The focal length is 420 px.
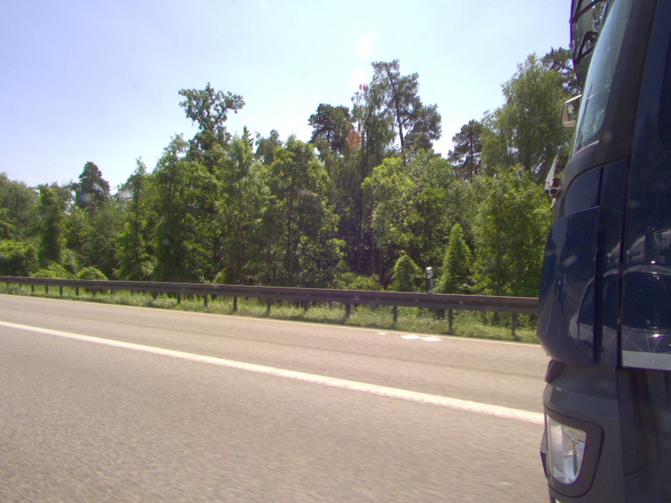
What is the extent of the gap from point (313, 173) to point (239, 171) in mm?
4323

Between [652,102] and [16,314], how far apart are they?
1489cm

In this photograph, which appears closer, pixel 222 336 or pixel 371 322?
pixel 222 336

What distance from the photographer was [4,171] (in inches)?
2159

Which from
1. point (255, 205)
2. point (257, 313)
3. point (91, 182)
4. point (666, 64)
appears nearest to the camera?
point (666, 64)

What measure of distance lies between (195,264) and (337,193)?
39.6 feet

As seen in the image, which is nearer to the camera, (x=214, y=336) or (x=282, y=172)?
(x=214, y=336)

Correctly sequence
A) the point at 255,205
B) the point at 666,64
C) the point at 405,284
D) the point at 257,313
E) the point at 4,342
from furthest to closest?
the point at 255,205
the point at 405,284
the point at 257,313
the point at 4,342
the point at 666,64

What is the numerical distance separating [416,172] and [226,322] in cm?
2156

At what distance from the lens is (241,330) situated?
9.07 m

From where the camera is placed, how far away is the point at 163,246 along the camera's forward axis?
29.7 metres

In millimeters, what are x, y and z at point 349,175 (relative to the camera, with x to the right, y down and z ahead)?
(1053, -5493, 31242)

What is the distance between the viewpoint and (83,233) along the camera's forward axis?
50.5m

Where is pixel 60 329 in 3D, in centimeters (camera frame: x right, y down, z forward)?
(-612, 167, 936)

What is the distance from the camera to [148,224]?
36.0 metres

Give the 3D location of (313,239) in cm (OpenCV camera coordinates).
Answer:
(-134, -71, 2512)

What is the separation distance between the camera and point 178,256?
31.0 m

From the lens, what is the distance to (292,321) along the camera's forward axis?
10478 mm

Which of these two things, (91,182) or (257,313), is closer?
(257,313)

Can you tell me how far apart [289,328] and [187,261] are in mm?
23889

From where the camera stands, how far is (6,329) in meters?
9.34

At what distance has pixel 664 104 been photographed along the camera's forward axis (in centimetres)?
148

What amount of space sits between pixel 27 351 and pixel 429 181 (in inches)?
922
